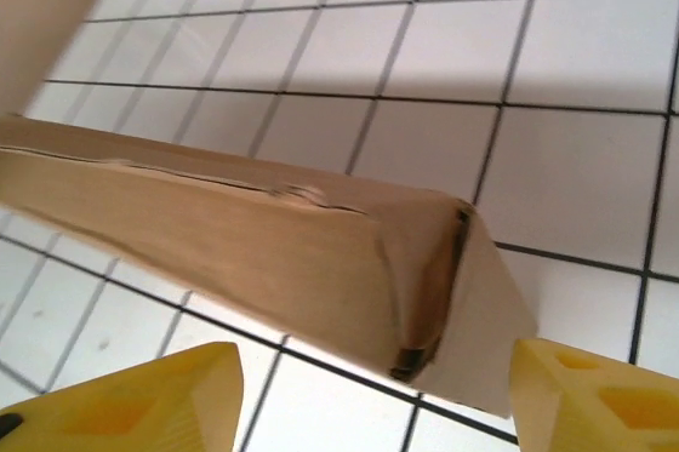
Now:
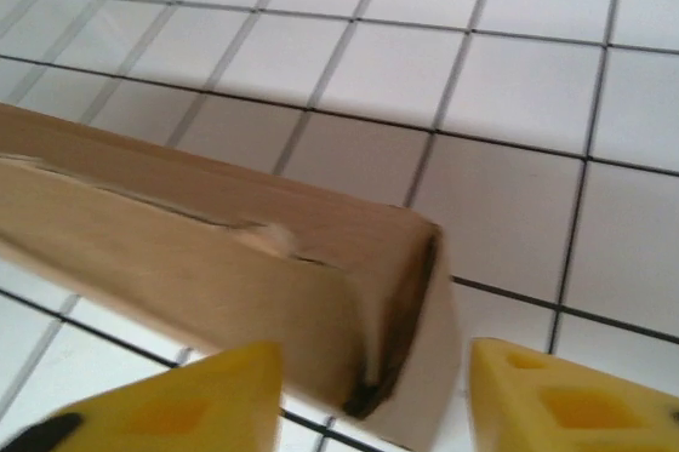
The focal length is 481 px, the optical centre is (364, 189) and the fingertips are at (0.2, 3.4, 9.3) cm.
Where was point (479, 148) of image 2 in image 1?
[550, 116]
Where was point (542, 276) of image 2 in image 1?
[625, 242]
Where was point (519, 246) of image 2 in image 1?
[598, 213]
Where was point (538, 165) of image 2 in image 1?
[615, 127]
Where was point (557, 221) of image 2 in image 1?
[638, 183]
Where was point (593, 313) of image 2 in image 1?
out of view
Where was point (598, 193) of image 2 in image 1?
out of view
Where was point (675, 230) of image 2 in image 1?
out of view
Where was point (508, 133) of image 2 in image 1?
[581, 96]
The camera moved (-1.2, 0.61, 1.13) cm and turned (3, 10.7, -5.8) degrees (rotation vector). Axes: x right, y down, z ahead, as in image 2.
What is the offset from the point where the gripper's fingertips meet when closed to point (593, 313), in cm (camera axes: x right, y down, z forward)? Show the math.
In image 1: out of view, so can't triangulate
Estimated depth ≈ 25.4 cm
Right of the camera = (x - centre x) · depth / focal length = (593 - 364) · 25.4 / 481 = 12.1 cm
Down from the camera = (y - centre y) · depth / focal length = (313 - 189) · 25.4 / 481 = 6.5 cm
Offset = (right, down, depth) - fingertips = (12.1, 6.5, 25.4) - (0.2, 3.4, 9.3) = (11.9, 3.1, 16.1) cm
Between the fingers? no
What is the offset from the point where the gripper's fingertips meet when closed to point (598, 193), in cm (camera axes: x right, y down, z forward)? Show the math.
In image 1: out of view, so can't triangulate
Estimated depth ≈ 28.8 cm
Right of the camera = (x - centre x) · depth / focal length = (598 - 364) · 28.8 / 481 = 14.0 cm
Down from the camera = (y - centre y) · depth / focal length = (193 - 189) · 28.8 / 481 = 0.2 cm
Offset = (right, down, depth) - fingertips = (14.0, 0.2, 28.8) - (0.2, 3.4, 9.3) = (13.8, -3.2, 19.5) cm
Between the fingers? no
